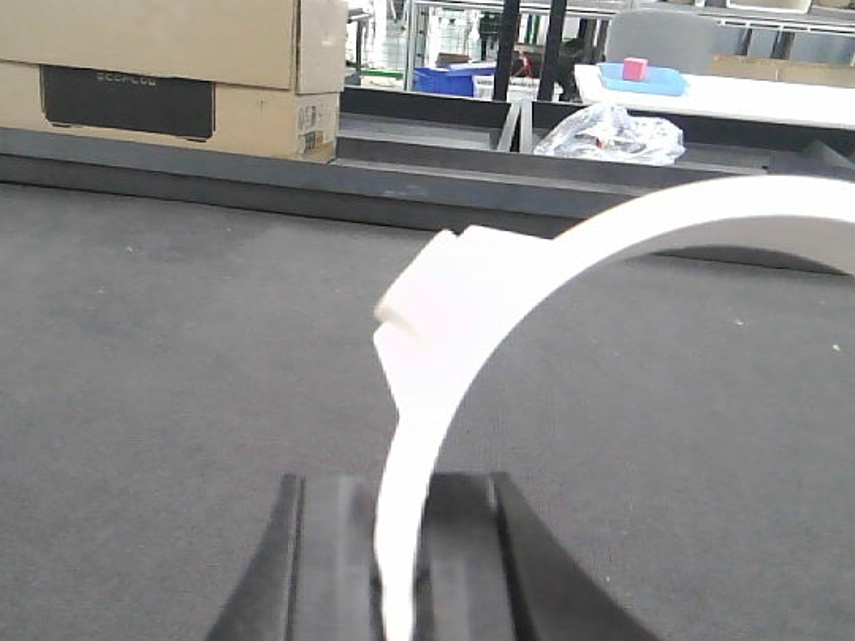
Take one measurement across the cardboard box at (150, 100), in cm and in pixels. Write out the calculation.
Real size: about 8.4 cm
Endpoints: (147, 141), (153, 78)
Apparent size = sqrt((153 - 147)^2 + (141 - 78)^2) = 63 px
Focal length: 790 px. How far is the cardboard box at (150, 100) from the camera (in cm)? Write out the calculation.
Distance = focal length * real size / apparent size = 790 * 8.4 / 63 = 105.3 cm
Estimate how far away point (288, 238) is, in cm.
99.9
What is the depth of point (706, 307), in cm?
88.1
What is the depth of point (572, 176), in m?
1.23
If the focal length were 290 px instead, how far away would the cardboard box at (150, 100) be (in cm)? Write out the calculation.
Distance = focal length * real size / apparent size = 290 * 8.4 / 63 = 38.7 cm
